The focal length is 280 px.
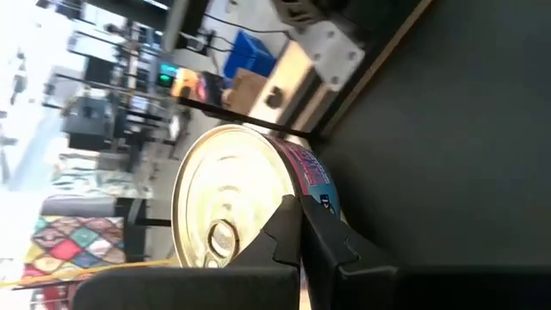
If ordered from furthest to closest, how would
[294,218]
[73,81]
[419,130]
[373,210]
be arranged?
[73,81] > [373,210] > [419,130] > [294,218]

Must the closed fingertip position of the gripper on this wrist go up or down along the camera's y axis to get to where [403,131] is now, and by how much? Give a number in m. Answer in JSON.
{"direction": "up", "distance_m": 0.043}

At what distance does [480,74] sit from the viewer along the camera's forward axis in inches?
8.06

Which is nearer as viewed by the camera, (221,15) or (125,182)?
(221,15)

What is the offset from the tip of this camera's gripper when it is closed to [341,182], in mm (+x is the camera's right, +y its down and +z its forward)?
(60, 8, 198)

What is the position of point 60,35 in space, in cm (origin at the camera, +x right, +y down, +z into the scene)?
(-290.4, -163.3, 369.8)

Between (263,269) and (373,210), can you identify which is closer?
(263,269)

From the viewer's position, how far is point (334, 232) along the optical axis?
7.2 cm

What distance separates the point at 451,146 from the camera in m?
0.215

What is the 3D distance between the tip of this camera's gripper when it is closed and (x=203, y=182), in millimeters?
75

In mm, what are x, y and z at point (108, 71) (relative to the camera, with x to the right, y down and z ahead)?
(-2383, -1206, 3891)

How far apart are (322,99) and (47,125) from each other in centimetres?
459.2

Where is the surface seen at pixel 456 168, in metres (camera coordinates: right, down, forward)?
(0.136, 0.008, 0.210)

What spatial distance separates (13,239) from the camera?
140.11 inches

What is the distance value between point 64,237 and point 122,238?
74.3cm

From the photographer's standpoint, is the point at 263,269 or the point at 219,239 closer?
the point at 263,269

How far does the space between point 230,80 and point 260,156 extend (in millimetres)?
2365

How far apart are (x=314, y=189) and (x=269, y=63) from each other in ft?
6.981

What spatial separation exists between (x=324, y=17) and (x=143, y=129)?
4408mm

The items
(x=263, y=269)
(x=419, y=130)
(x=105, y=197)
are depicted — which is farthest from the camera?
(x=105, y=197)

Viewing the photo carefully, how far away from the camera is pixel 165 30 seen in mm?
616

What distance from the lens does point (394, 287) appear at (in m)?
0.041

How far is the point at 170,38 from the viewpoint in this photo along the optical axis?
1.989ft

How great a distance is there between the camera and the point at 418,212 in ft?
0.754

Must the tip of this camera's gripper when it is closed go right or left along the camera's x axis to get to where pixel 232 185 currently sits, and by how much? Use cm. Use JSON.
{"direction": "left", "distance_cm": 3.4}

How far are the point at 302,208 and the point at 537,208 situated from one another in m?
0.172

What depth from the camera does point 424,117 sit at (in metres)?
0.236
